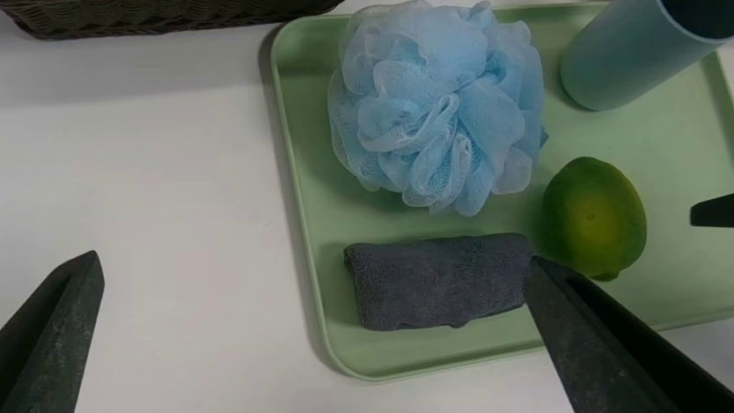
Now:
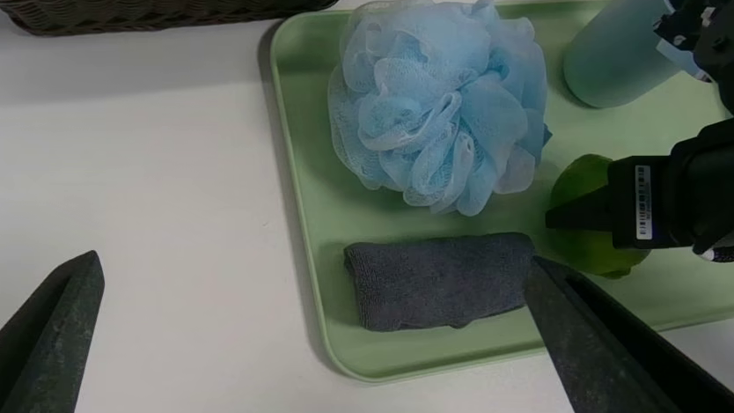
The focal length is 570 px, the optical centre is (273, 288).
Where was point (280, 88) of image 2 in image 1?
[280, 91]
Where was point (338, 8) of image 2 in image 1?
[337, 12]
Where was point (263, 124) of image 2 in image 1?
[264, 126]
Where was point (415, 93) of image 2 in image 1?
[414, 95]
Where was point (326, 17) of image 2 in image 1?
[325, 21]
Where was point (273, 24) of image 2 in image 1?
[273, 28]
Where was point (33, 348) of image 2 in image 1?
on the gripper
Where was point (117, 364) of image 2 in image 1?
[119, 363]
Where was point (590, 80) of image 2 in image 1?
[586, 83]
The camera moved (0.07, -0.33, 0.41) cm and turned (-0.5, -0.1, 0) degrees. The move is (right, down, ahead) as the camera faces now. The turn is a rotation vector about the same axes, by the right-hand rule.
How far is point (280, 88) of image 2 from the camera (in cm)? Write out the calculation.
Same point in image 1: (280, 91)
Lens distortion: small
Without the rotation = (280, 91) rotated by (0.5, 0.1, 0) degrees = (281, 85)
Shift in y = 85 − 88 = -3 px, too small to triangulate
Estimated depth ≈ 39.5 cm
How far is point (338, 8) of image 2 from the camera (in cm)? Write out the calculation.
Same point in image 1: (337, 12)
Lens distortion: small
Without the rotation = (337, 12) rotated by (0.5, 0.1, 0) degrees = (338, 6)
Shift in y = 6 − 8 = -2 px, too small to triangulate
Estimated depth ≈ 42.9 cm
